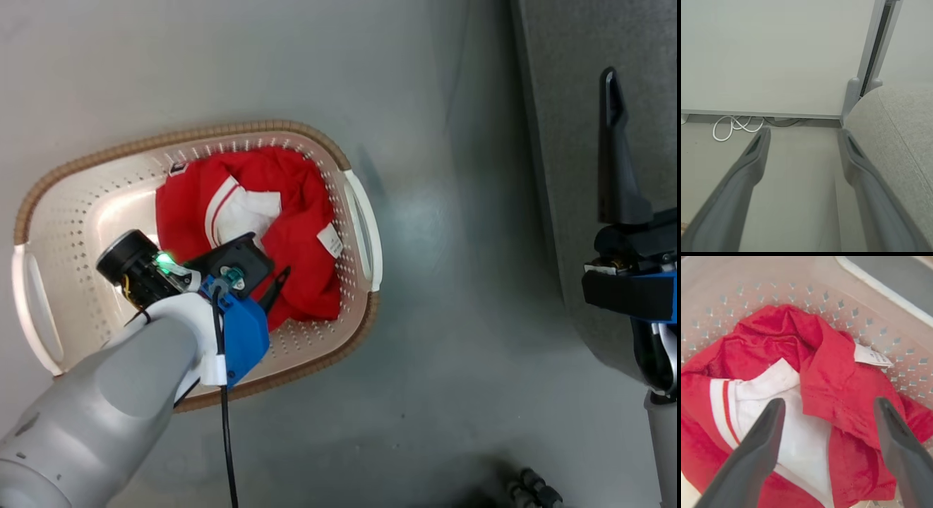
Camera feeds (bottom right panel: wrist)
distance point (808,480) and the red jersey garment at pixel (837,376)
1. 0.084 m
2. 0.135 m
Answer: 1.
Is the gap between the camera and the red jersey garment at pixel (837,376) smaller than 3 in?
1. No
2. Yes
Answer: 1.
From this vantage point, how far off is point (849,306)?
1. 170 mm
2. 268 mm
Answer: 1.
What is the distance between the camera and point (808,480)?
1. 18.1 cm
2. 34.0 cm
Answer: 1.
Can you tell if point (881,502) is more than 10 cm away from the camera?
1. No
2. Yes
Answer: 2.
